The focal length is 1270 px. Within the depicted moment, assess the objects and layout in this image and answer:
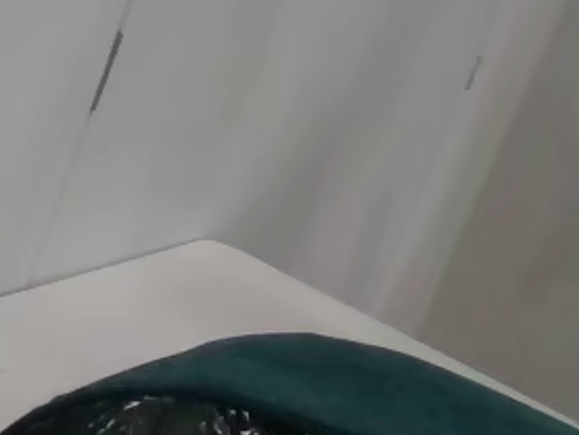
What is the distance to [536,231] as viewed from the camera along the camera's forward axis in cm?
159.5

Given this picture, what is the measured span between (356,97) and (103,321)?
0.375m

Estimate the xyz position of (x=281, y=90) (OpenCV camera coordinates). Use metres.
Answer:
(-0.005, -0.082, 0.818)

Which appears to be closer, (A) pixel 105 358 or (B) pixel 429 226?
(A) pixel 105 358

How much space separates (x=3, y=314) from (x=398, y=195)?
66.6 cm

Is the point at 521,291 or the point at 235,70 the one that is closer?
the point at 235,70

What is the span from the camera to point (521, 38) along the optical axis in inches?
55.25

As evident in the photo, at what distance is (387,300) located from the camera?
1409mm

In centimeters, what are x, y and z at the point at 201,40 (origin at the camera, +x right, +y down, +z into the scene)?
(-4.7, -9.6, 68.2)

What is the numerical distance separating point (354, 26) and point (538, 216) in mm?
761

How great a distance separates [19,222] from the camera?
598 millimetres

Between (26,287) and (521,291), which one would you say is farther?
(521,291)

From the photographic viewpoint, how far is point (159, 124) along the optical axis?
68.4 cm

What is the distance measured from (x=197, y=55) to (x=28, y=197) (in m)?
0.143

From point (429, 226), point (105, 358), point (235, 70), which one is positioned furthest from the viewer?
point (429, 226)

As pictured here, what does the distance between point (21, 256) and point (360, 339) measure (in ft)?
0.833

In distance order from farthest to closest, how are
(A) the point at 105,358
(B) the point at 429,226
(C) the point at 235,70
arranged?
1. (B) the point at 429,226
2. (C) the point at 235,70
3. (A) the point at 105,358

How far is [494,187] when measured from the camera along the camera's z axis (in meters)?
1.611

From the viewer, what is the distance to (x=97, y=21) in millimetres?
575

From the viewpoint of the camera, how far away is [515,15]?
51.66 inches

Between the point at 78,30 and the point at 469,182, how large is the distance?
0.999 meters

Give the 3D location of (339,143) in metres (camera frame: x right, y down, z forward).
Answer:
(0.039, -0.057, 0.981)

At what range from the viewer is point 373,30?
0.924 meters
